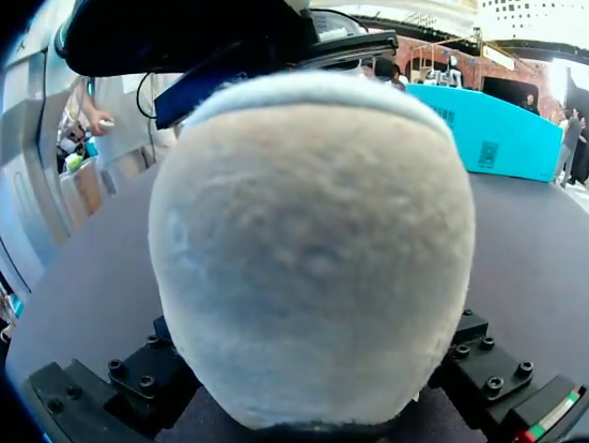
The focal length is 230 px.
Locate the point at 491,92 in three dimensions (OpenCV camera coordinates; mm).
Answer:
(4847, -3333, 3316)

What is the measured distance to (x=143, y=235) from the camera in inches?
8.42

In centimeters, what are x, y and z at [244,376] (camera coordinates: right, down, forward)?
(-1.3, 3.6, 4.3)

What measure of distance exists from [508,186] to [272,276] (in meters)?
0.417

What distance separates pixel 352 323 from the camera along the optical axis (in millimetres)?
40

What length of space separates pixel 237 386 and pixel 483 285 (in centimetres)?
17.3

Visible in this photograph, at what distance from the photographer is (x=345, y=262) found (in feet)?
0.129

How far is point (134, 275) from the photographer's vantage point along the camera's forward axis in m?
0.164

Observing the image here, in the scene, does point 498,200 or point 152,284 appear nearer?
point 152,284

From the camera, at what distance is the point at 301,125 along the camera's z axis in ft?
0.135

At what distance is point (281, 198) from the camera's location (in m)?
0.040

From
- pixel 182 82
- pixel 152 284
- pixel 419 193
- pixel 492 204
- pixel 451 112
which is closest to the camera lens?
pixel 419 193

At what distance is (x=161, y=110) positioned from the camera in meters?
0.098

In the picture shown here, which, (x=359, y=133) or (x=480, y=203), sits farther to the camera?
(x=480, y=203)

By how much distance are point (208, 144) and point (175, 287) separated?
32 millimetres

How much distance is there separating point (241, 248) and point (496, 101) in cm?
41.6

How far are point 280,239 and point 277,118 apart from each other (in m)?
0.024

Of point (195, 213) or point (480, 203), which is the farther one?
point (480, 203)

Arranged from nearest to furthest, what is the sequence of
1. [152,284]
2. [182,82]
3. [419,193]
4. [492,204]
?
1. [419,193]
2. [182,82]
3. [152,284]
4. [492,204]

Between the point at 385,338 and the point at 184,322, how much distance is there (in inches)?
1.82

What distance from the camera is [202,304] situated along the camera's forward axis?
0.143 feet

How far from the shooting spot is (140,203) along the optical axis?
284mm

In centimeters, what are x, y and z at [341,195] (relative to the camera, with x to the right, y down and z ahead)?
(0.8, -0.5, 3.9)
